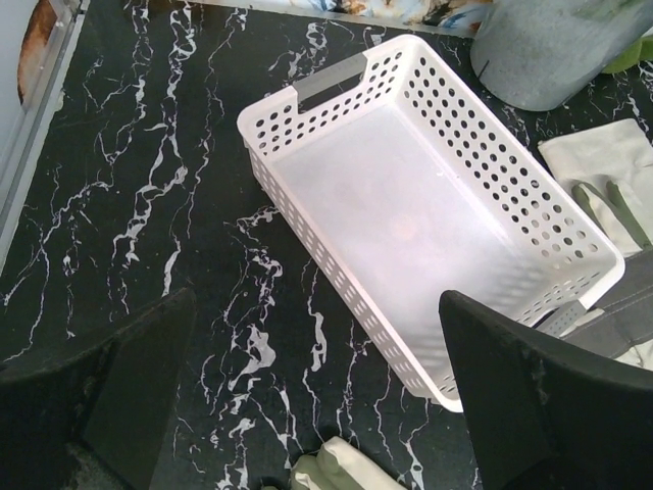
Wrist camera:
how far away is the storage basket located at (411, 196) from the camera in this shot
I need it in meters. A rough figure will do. 0.42 m.
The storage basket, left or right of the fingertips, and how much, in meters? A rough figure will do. Right 0.10 m.
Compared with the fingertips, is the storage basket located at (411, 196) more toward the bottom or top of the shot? Top.
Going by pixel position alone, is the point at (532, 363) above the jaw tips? No.
